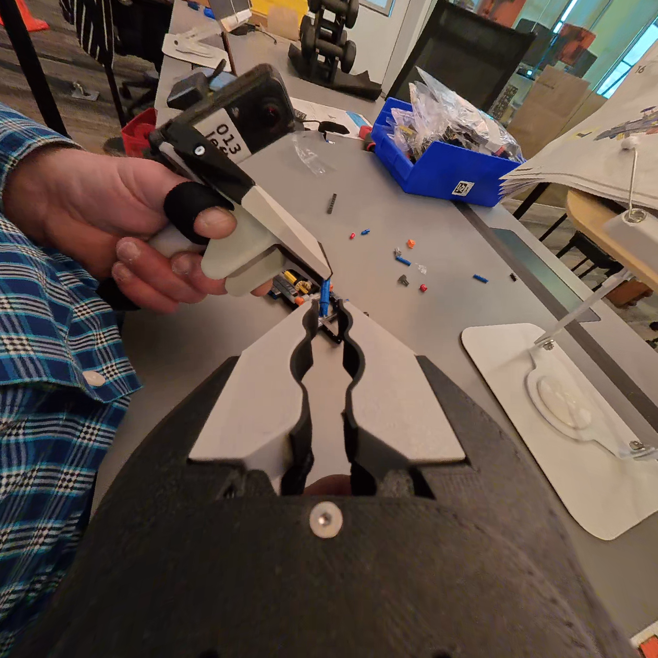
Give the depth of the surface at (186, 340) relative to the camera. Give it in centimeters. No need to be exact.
about 24 centimeters
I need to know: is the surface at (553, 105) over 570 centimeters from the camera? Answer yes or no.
no
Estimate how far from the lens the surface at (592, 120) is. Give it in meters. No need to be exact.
about 0.32 meters
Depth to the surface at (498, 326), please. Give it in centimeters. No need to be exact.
about 38 centimeters
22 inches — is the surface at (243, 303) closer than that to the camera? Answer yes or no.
yes
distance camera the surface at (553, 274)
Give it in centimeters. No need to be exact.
about 53 centimeters
